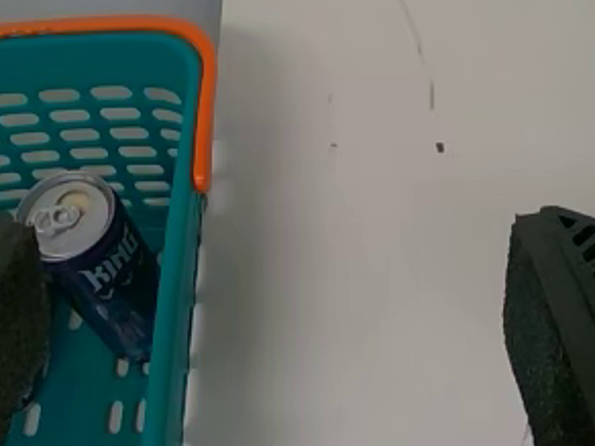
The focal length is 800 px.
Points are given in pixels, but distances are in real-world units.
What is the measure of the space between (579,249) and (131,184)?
0.471 m

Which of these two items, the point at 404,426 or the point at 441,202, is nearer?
the point at 404,426

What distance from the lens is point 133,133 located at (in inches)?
20.10

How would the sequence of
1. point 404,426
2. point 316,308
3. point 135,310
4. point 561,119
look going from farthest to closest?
1. point 135,310
2. point 561,119
3. point 316,308
4. point 404,426

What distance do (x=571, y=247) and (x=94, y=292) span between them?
0.369m

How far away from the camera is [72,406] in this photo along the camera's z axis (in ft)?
1.758

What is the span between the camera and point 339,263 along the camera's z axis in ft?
1.318

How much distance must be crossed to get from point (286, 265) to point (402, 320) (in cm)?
6.5

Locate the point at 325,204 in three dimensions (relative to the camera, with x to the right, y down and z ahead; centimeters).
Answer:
(1.5, -1.0, 41.9)

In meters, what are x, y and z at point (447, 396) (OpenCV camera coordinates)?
(0.068, 0.078, 0.363)

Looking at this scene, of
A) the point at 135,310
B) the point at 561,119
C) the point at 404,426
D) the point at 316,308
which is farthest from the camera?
the point at 135,310

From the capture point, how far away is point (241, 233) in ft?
1.370

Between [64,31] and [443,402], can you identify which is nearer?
[443,402]

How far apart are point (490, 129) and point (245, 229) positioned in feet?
0.469

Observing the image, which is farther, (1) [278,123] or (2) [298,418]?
(1) [278,123]

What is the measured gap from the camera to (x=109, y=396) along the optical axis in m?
0.535

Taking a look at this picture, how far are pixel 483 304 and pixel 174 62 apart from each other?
20.9cm

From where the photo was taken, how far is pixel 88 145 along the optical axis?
0.525 meters

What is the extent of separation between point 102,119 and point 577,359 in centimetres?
44.8

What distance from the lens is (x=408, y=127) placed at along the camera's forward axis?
1.430 ft

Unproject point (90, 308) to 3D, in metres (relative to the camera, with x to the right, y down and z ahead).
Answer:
(-0.118, 0.048, 0.465)

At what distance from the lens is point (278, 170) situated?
434 millimetres

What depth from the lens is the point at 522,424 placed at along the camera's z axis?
0.352 meters
